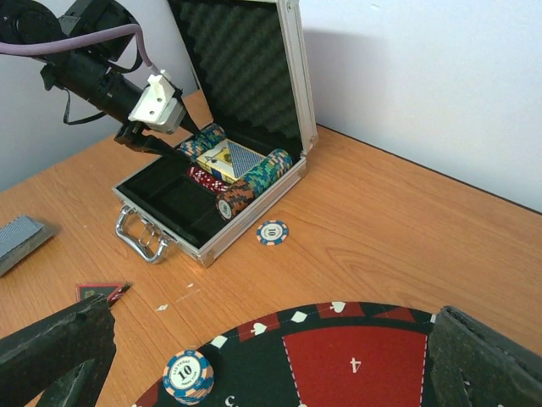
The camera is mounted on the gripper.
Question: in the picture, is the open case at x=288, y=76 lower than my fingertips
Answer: no

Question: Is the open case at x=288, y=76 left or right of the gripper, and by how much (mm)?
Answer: right 15 mm

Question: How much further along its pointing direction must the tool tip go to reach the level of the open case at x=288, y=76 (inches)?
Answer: 14.0 in

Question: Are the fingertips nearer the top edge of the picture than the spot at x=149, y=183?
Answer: no

